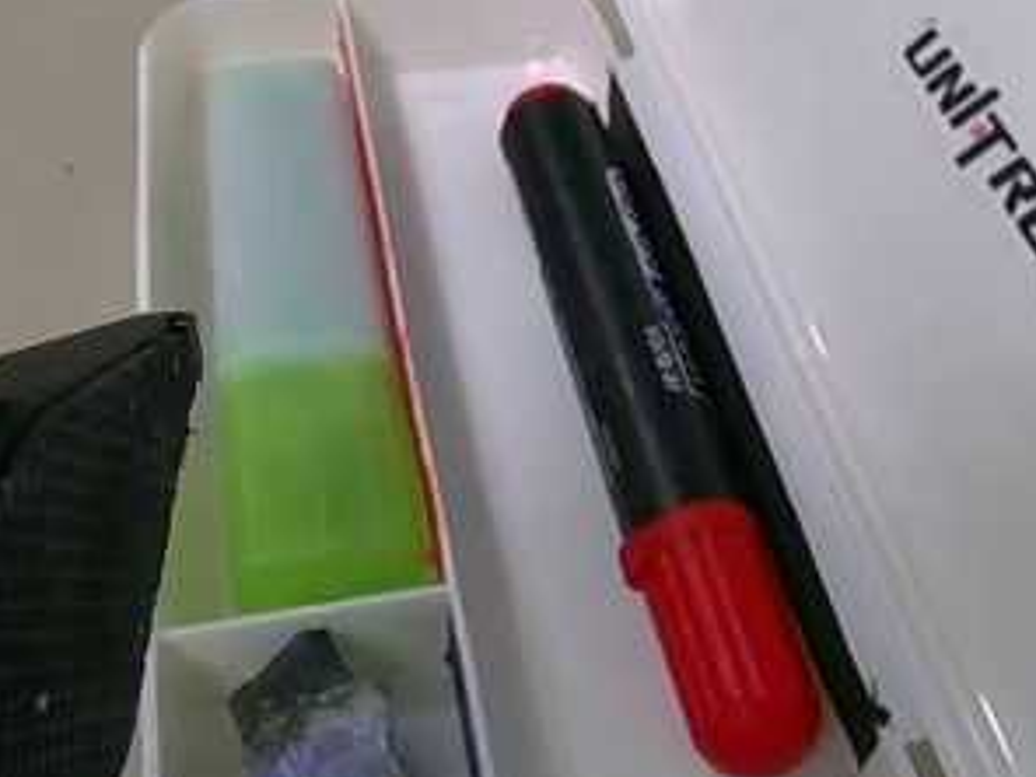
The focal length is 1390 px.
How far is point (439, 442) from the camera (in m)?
0.209
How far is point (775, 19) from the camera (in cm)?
22.8
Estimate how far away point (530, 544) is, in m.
0.198
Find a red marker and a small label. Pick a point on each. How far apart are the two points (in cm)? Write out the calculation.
Red marker: pixel (698, 558), depth ≈ 18.0 cm
Small label: pixel (946, 85), depth ≈ 19.3 cm
Gap across the image ≈ 7.3 cm
Depth gap = 19.3 − 18.0 = 1.3 cm
Distance = √(gap across the image² + depth gap²) = √(7.3² + 1.3²) = 7.4 cm
